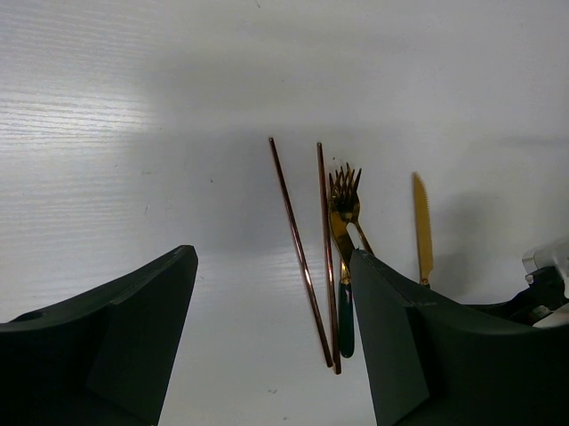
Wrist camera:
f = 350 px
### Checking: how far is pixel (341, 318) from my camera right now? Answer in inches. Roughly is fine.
The camera is 13 in from pixel (341, 318).

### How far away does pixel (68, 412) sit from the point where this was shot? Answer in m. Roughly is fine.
Around 0.07 m.

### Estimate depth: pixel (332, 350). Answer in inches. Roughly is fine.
Around 13 in.

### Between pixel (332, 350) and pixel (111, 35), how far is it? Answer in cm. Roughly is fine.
I'd say 31 cm.

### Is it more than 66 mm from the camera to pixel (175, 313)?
yes

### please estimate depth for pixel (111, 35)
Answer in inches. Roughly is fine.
9 in, roughly.

